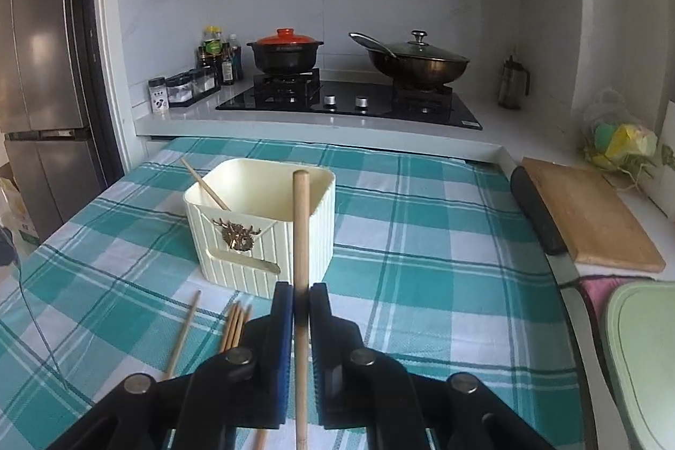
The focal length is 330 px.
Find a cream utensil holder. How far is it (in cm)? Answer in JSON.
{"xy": [243, 245], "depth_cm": 36.1}
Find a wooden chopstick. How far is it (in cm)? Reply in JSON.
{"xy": [184, 332], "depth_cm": 35.2}
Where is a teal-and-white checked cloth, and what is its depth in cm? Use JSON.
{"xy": [439, 267], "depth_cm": 43.2}
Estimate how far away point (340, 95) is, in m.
1.021
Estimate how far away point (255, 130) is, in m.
0.839
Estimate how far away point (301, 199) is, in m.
0.119
